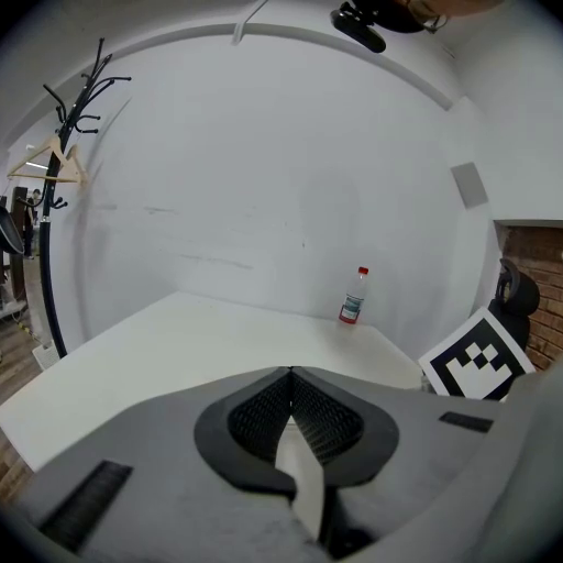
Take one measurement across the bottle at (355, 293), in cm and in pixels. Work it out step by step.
True size ≈ 19.9 cm
Edges: (346, 322), (364, 267)
Size in the image = √((364 - 346)² + (322 - 267)²) = 58 px
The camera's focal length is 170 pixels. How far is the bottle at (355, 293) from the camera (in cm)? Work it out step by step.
Depth = focal length × true size / size in the image = 170 × 19.9 / 58 = 58.3 cm
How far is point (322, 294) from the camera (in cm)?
63.7
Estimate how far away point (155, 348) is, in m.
0.27
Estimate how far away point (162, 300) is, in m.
0.47
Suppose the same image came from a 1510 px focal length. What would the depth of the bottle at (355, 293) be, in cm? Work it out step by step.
Depth = focal length × true size / size in the image = 1510 × 19.9 / 58 = 518.1 cm
